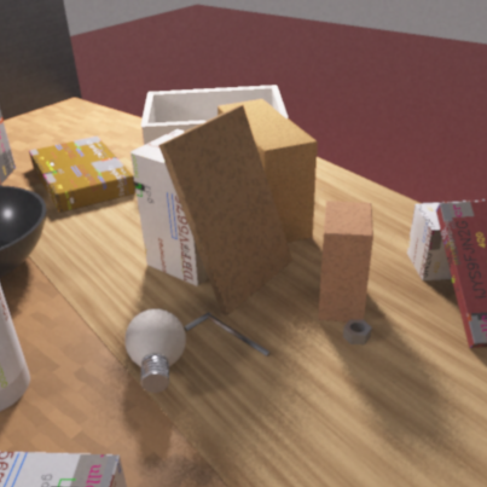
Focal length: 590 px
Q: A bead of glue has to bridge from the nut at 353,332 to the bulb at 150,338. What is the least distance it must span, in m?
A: 0.106 m
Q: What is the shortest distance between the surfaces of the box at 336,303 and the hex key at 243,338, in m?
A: 0.049 m
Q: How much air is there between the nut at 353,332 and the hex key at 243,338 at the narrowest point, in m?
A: 0.052 m
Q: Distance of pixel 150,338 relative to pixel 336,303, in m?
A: 0.131 m
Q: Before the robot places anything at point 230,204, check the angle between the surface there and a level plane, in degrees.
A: 69 deg
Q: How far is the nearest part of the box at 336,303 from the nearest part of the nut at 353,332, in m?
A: 0.006 m
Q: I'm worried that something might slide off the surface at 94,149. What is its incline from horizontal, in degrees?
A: 0 deg
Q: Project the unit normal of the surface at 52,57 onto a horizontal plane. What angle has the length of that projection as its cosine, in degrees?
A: 0 deg
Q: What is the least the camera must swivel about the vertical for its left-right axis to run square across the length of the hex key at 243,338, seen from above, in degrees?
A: 44 deg
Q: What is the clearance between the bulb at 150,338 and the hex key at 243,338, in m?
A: 0.018 m
